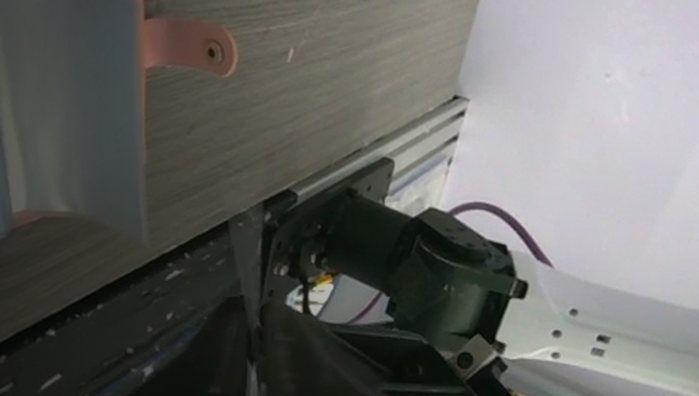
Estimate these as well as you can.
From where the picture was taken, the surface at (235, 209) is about 42.5cm away.
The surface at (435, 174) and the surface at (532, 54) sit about 15.8cm from each other.
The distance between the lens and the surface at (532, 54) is 74.4cm.
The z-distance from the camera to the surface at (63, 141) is 25.1cm.
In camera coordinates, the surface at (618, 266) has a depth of 77.7cm.
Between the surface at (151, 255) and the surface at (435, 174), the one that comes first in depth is the surface at (151, 255).
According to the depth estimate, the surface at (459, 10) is 66.7cm from the camera.
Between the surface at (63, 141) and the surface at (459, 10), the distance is 49.0cm.
